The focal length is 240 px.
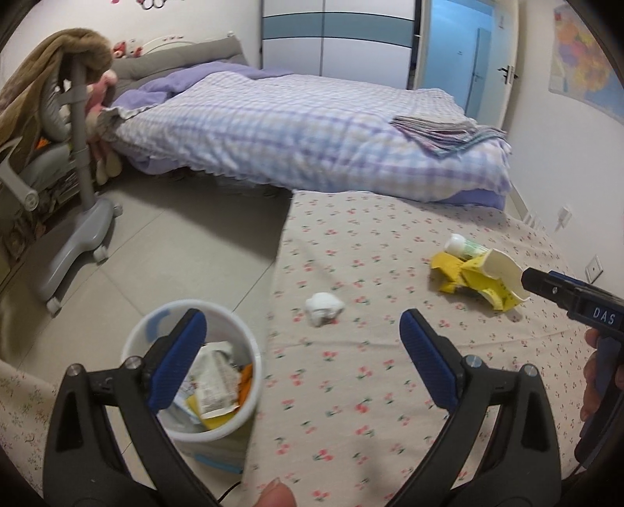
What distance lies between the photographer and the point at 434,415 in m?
0.178

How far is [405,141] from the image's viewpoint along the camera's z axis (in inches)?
17.74

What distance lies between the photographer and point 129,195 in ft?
3.401

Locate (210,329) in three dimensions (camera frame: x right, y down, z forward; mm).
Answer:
(-142, 129, 333)

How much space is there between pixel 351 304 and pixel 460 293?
0.172 meters

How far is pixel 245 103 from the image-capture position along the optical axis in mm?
636

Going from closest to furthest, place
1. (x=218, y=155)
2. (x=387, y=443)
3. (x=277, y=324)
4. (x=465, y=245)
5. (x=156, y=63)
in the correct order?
(x=387, y=443) → (x=277, y=324) → (x=465, y=245) → (x=218, y=155) → (x=156, y=63)

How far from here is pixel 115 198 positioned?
3.353ft

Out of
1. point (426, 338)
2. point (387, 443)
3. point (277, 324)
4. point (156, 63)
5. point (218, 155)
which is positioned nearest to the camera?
point (426, 338)

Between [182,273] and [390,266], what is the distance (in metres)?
0.639

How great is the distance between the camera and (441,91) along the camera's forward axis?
128.1 centimetres

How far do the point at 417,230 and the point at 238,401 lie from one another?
38.9cm

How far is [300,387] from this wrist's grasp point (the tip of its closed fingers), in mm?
141

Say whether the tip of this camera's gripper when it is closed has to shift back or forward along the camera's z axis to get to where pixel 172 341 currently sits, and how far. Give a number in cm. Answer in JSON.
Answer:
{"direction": "back", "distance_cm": 5.1}

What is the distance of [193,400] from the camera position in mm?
236

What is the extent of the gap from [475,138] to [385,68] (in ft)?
6.539

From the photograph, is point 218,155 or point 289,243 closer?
point 289,243

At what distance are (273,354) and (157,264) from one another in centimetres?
67.3

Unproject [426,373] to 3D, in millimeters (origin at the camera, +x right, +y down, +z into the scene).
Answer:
(50, 52, 78)

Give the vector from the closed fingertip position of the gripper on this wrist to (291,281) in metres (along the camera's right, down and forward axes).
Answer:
(-0.014, 0.013, 0.190)

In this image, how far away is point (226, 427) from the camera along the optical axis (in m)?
0.185

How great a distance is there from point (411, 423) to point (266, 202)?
92.3 cm

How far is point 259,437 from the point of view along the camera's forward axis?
17.8cm

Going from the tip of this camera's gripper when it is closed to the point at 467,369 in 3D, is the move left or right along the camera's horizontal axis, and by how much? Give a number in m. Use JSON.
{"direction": "right", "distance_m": 0.058}

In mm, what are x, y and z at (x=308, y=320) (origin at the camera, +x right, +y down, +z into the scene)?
(7, 89, 277)

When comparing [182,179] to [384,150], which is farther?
[182,179]

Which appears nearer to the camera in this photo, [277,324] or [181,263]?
[277,324]
